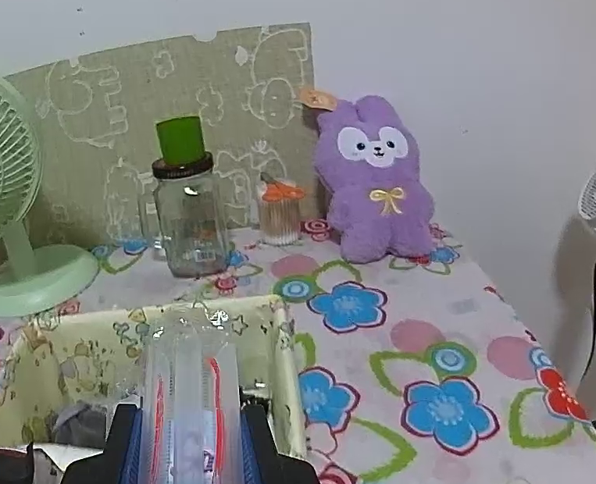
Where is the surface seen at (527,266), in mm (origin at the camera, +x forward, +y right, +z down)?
(806, 422, 32)

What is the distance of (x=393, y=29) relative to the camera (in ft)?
2.036

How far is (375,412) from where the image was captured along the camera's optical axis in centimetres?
36.1

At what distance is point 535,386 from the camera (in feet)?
1.222

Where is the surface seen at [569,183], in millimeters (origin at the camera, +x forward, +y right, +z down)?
(751, 487, -113)

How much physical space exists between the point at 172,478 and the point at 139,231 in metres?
0.638

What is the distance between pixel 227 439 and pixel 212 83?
58.9 cm

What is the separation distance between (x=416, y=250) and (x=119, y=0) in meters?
0.498

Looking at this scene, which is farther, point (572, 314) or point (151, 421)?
point (572, 314)

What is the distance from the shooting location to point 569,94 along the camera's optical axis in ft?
2.250

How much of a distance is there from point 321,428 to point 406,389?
0.083 meters

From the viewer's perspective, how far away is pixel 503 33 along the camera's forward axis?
2.090 ft

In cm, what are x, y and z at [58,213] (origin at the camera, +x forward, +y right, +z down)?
(65.8, -35.4, -4.9)

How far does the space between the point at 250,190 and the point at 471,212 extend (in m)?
0.357

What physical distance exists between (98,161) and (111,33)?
0.187 m

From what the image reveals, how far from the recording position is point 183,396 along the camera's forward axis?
109 millimetres

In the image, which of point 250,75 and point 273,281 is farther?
point 250,75

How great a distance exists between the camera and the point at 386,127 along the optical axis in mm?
609

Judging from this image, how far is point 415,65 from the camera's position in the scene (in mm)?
645

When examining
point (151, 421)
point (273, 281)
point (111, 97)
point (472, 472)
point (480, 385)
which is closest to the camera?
point (151, 421)

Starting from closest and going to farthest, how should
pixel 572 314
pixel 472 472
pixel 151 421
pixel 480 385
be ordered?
pixel 151 421 < pixel 472 472 < pixel 480 385 < pixel 572 314

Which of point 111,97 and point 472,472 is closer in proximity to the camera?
point 472,472

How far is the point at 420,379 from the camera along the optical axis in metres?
0.391
